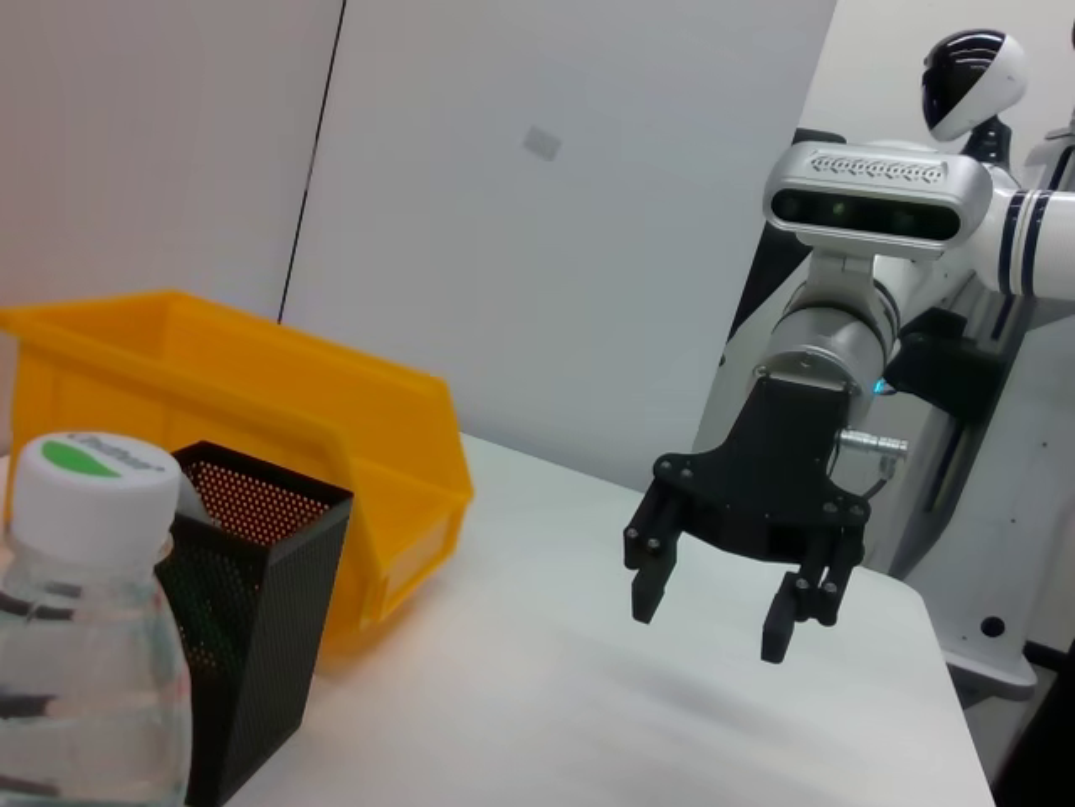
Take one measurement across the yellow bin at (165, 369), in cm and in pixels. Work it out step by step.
Actual size ≈ 24.1 cm
Opposite edges: (56, 305), (445, 557)
Size in the image = √((445 − 56)² + (557 − 305)²) = 463 px
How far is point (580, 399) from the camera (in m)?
0.918
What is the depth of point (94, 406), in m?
0.491
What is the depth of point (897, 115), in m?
2.385
